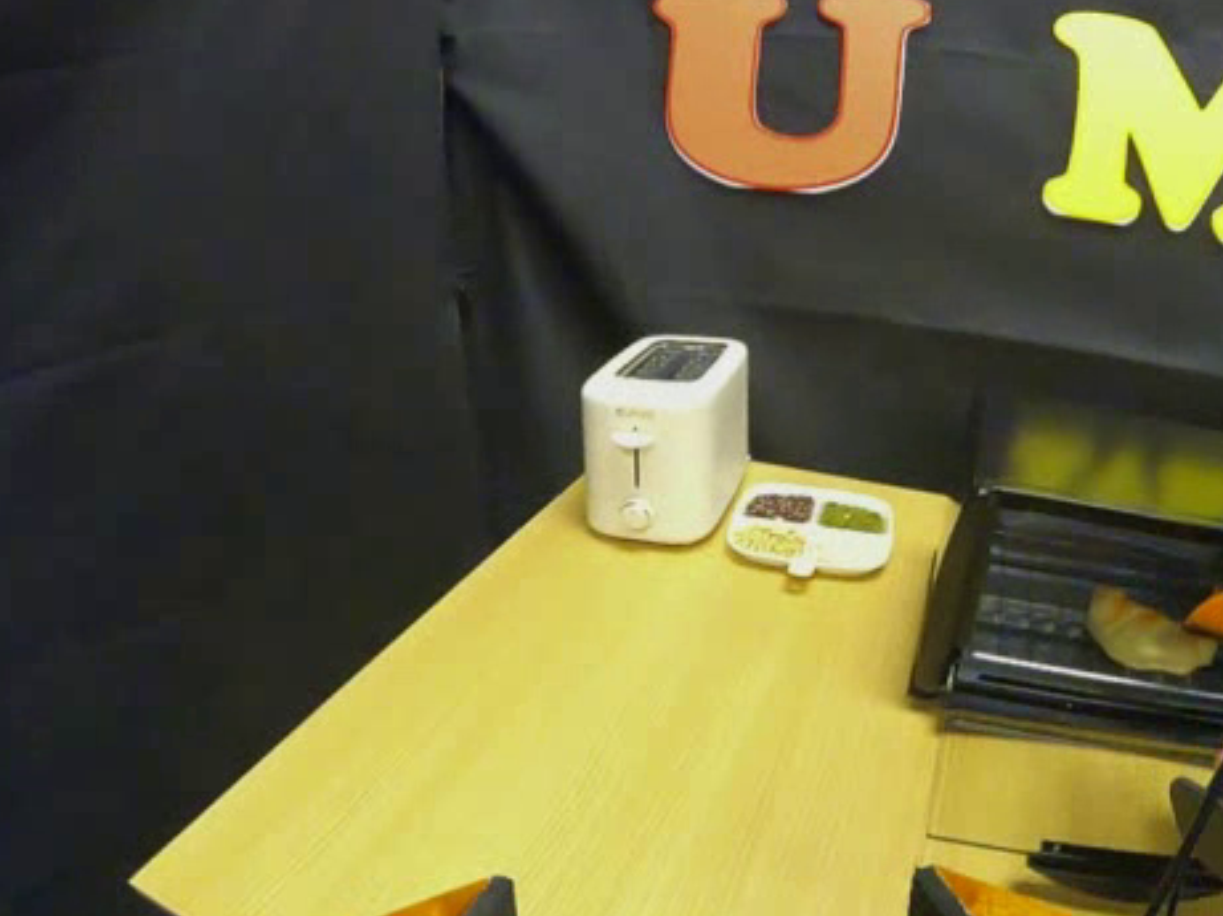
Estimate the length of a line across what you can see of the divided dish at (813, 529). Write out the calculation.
Real span ≈ 14.8 cm
Edge pixels: (722, 531), (890, 531)
Apparent span = 890 - 722 = 168 px
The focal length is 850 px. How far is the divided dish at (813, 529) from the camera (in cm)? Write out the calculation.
Distance = focal length * real span / apparent span = 850 * 14.8 / 168 = 74.9 cm
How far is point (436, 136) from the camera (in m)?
0.773
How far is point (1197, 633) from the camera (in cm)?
51.7
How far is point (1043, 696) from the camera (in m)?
0.517
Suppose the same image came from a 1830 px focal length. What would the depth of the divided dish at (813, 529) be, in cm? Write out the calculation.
Distance = focal length * real span / apparent span = 1830 * 14.8 / 168 = 161.2 cm
